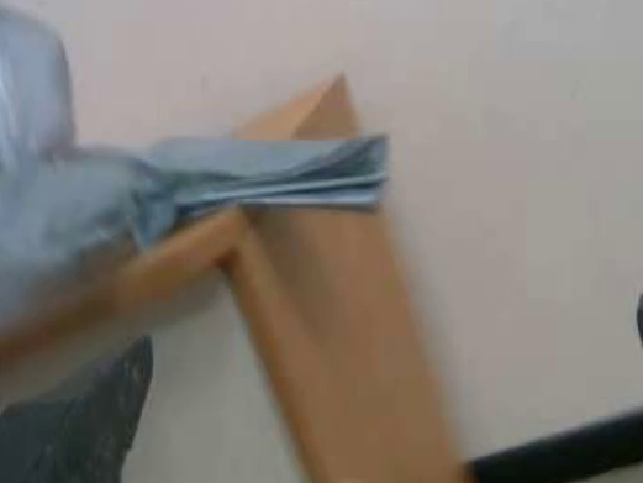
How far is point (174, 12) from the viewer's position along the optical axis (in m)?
0.664

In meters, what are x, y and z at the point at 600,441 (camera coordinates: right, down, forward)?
(0.356, 0.191, 0.738)

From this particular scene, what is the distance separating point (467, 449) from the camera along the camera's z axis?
765 millimetres

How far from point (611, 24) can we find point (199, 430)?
500mm

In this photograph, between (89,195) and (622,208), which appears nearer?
(89,195)

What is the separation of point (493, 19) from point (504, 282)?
0.742 feet

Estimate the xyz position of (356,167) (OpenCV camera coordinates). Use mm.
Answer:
(20, -31, 335)

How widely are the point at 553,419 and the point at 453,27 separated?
39.1cm

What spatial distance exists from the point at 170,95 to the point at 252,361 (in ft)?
1.345

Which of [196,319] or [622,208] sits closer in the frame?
[196,319]

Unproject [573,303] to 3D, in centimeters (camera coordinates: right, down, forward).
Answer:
(29.7, 5.5, 69.1)

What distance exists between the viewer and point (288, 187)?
34.0cm

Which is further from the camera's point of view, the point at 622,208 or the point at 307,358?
the point at 622,208

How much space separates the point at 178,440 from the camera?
37.9cm

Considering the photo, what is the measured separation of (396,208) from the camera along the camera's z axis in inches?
26.87

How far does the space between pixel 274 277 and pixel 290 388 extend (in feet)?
0.156

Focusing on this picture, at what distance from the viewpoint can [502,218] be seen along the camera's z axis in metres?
0.674

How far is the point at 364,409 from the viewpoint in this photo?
43.4cm

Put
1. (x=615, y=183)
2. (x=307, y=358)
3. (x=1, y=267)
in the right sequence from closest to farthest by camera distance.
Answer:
1. (x=1, y=267)
2. (x=307, y=358)
3. (x=615, y=183)

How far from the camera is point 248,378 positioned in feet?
1.148

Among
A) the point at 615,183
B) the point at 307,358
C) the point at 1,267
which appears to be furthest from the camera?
the point at 615,183

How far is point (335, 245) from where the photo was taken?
0.469 m

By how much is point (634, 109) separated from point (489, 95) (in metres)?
0.152
